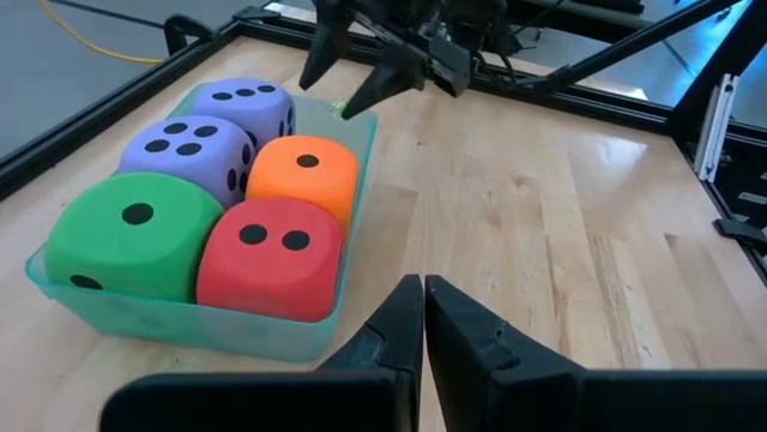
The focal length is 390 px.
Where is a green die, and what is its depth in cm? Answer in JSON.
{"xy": [132, 228], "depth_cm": 22.1}
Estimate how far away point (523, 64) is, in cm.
67.7
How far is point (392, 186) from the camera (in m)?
0.418
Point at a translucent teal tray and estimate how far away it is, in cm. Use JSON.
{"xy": [126, 316], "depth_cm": 23.4}
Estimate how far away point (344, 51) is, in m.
0.370
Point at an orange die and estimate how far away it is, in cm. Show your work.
Pixel: (305, 166)
Opposite edges: (257, 157), (354, 195)
Apparent size = sqrt((354 - 257)**2 + (195 - 157)**2) = 104 px
Actual size ~ 7.8 cm
Distance = focal length * actual size / apparent size = 390 * 7.8 / 104 = 29.2 cm
